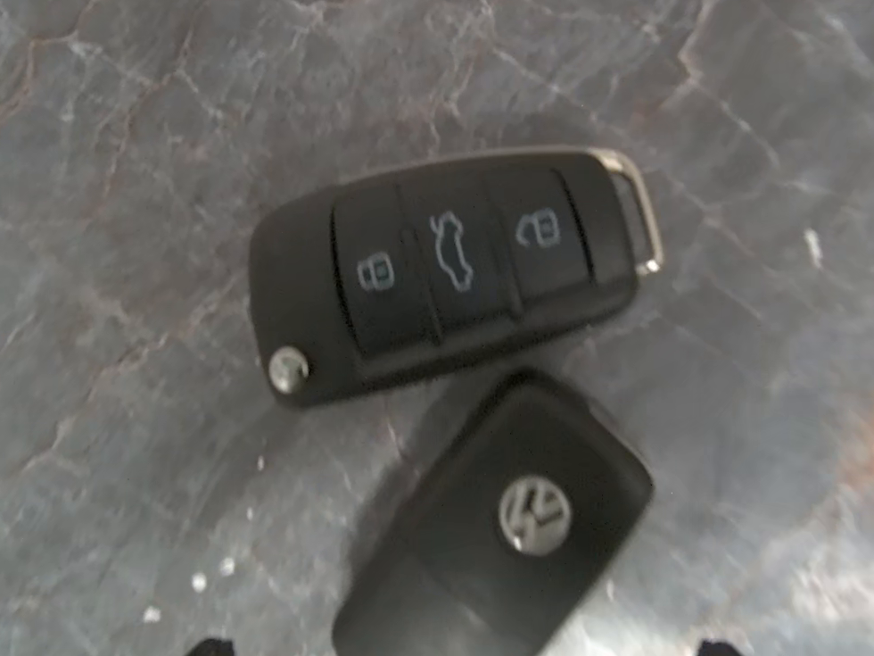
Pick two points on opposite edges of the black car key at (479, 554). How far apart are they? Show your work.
True size ≈ 3.3 cm
Edge pixels: (409, 499), (563, 620)
Apparent size = √((563 - 409)² + (620 - 499)²) = 196 px
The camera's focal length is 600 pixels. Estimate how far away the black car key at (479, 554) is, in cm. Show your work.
Distance from the camera = focal length × true size / apparent size = 600 × 3.3 / 196 = 10.1 cm
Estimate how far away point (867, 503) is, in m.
0.112
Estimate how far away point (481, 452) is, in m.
0.102
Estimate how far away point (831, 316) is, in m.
0.109
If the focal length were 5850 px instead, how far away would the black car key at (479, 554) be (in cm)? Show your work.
Distance from the camera = focal length × true size / apparent size = 5850 × 3.3 / 196 = 98.5 cm
